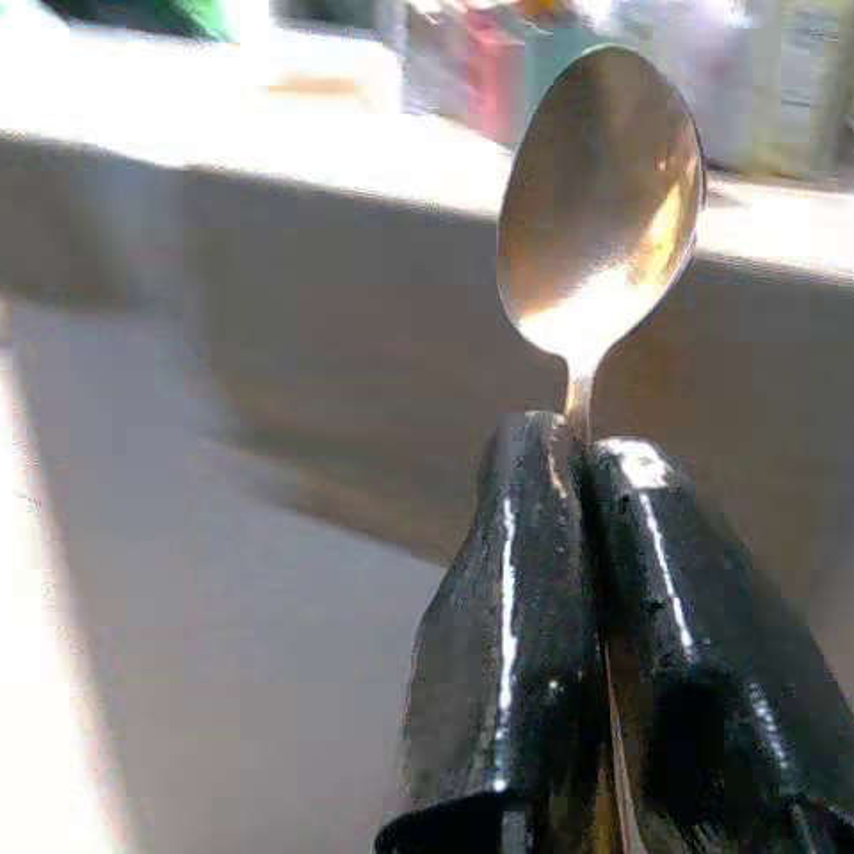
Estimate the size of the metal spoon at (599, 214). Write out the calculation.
Physical size ≈ 5.5 cm
Edges: (544, 349), (659, 70)
Size in pixels = √((659 - 544)² + (349 - 70)²) = 302 px
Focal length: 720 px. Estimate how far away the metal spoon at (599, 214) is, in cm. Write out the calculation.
Distance from the camera = focal length × physical size / size in pixels = 720 × 5.5 / 302 = 13.1 cm
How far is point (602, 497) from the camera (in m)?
0.080
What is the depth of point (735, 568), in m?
0.068
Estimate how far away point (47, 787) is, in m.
0.816
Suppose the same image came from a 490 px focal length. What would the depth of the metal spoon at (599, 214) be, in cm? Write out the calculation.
Distance from the camera = focal length × physical size / size in pixels = 490 × 5.5 / 302 = 8.9 cm
